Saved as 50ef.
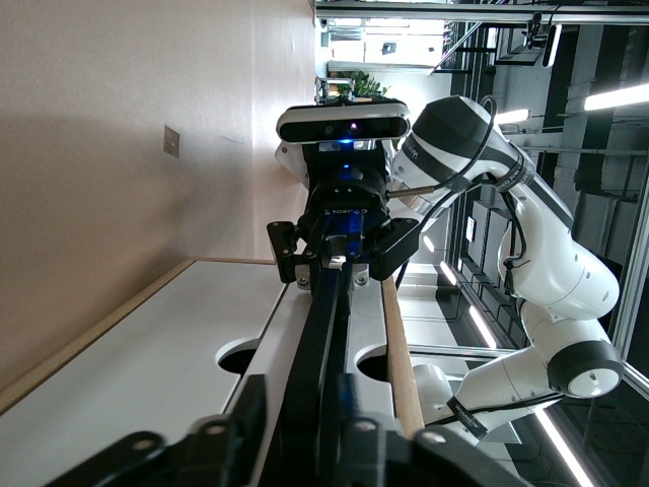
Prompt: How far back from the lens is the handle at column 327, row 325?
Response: 20.0 centimeters

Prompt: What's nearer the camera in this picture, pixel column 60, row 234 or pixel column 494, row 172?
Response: pixel column 60, row 234

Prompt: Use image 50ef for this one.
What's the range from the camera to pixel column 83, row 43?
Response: 24.0 centimeters

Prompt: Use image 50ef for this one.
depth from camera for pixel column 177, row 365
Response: 22.8 centimeters

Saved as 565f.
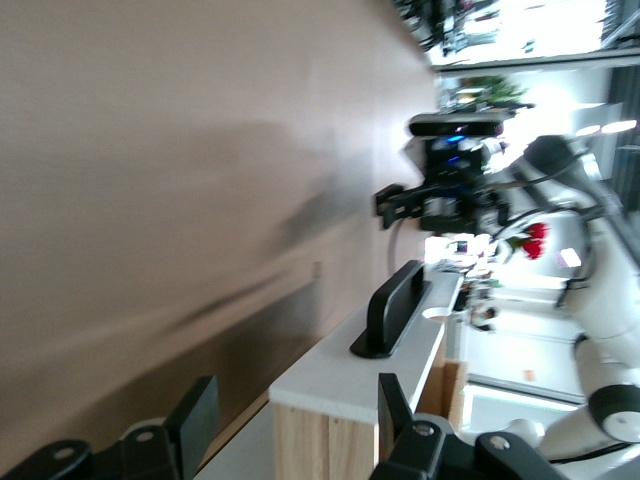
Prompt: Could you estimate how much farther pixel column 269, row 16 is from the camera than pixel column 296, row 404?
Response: 15.2 centimeters

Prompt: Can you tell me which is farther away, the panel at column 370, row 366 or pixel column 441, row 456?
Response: the panel at column 370, row 366

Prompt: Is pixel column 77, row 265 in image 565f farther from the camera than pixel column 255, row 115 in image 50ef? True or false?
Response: false

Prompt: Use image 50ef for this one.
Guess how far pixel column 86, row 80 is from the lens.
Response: 24.3 centimeters

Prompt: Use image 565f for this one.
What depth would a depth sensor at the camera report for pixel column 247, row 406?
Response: 40.9 centimeters

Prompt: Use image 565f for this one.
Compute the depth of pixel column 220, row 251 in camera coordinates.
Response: 34.6 centimeters

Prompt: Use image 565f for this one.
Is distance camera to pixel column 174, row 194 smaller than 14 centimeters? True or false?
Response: false

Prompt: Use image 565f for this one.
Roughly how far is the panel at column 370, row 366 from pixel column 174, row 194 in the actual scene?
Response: 19.0 centimeters

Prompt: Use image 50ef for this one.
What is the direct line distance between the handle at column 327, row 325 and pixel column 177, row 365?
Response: 9.6 centimeters

